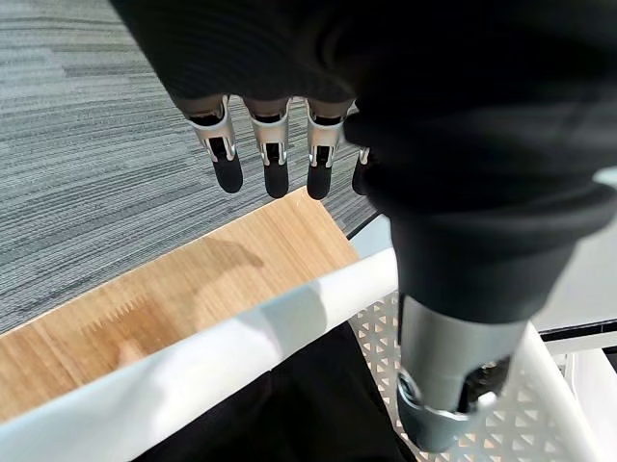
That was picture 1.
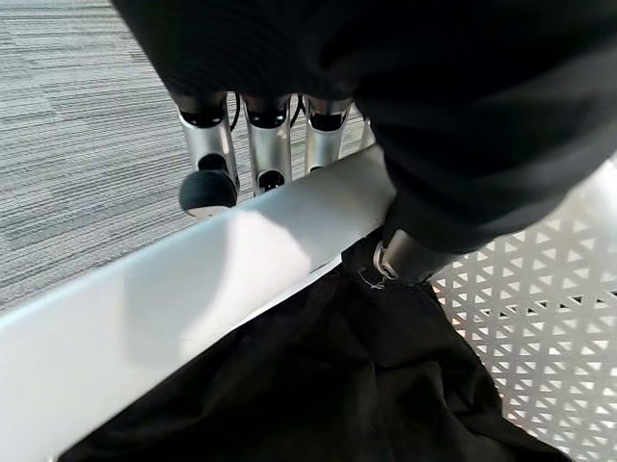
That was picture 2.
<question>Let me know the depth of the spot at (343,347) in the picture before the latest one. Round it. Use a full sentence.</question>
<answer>Seen from the camera, the spot at (343,347) in the picture before the latest one lies at a depth of 26 cm.</answer>
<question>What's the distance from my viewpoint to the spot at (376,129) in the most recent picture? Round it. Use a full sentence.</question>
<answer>The scene depth at the spot at (376,129) in the most recent picture is 6 cm.</answer>
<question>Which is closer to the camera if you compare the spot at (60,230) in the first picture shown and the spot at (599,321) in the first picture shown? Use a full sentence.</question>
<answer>Between the spot at (60,230) in the first picture shown and the spot at (599,321) in the first picture shown, the one more in the foreground is the spot at (599,321) in the first picture shown.</answer>
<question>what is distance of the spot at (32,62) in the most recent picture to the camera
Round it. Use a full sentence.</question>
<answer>The camera sees the spot at (32,62) in the most recent picture at a depth of 61 cm.</answer>
